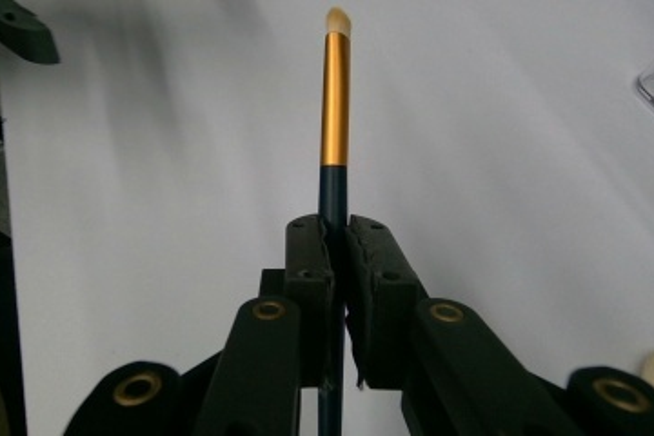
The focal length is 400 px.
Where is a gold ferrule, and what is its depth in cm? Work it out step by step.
Pixel: (338, 42)
Endpoints: (334, 164), (336, 33)
Apparent size = √((336 − 334)² + (164 − 33)²) = 131 px
Actual size ≈ 3.1 cm
Depth = focal length × actual size ÷ apparent size = 400 × 3.1 ÷ 131 = 9.5 cm
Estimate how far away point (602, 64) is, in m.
0.188
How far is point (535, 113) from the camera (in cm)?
18.4
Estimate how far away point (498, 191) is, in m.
0.173
